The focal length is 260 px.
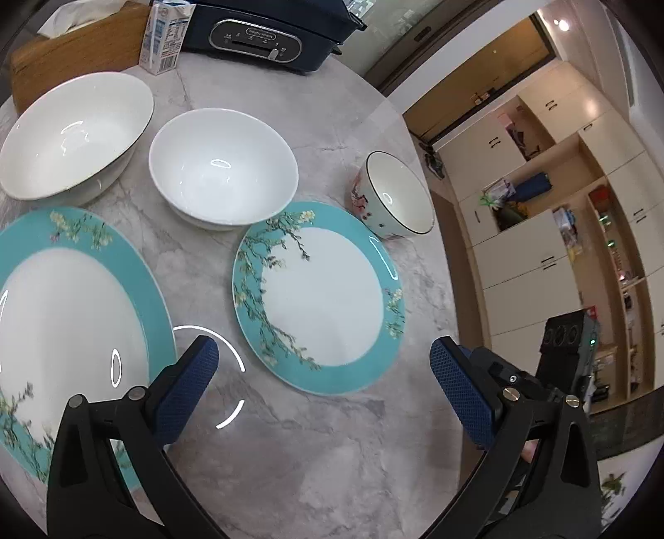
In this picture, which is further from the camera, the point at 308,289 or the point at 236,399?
the point at 308,289

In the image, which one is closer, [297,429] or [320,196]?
[297,429]

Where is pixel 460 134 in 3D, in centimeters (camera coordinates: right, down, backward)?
(161.2, -155.6, -243.5)

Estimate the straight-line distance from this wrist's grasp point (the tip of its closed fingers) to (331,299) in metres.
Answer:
0.118

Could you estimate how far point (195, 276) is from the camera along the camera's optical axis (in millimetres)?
186

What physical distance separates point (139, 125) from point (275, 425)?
0.273 meters

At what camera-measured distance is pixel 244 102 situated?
28.2 centimetres

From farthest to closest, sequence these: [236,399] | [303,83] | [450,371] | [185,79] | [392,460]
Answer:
[303,83]
[185,79]
[392,460]
[236,399]
[450,371]

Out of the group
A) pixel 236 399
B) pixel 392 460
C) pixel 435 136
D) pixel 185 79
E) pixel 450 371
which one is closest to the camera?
pixel 450 371

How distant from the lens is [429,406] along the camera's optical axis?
0.270m

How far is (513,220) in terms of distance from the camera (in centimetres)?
187.3

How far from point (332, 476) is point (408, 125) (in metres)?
3.154

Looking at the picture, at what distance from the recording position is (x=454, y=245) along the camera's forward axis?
6.912 feet

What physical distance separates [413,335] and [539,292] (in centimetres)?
207.6

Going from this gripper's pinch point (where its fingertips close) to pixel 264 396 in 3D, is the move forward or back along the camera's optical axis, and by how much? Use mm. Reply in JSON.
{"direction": "forward", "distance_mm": 50}

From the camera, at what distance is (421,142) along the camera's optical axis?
2.708 metres

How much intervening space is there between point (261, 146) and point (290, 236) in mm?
91

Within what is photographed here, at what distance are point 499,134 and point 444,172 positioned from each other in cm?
83.6

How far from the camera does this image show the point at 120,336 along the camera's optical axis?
0.448 feet

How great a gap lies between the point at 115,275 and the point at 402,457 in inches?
12.98

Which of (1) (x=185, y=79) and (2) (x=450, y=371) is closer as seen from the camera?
(2) (x=450, y=371)

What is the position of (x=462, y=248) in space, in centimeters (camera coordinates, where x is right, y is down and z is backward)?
(133.9, -17.1, -221.0)

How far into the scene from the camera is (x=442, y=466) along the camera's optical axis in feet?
0.807

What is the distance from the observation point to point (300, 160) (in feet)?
0.973

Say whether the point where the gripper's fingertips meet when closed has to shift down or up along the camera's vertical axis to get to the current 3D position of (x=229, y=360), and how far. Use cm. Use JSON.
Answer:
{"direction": "down", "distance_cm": 3.8}

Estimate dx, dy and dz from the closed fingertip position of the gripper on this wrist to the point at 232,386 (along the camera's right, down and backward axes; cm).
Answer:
(-6.9, 5.7, -4.0)

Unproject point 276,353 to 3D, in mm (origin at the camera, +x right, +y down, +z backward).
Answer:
(-38, 69, -193)
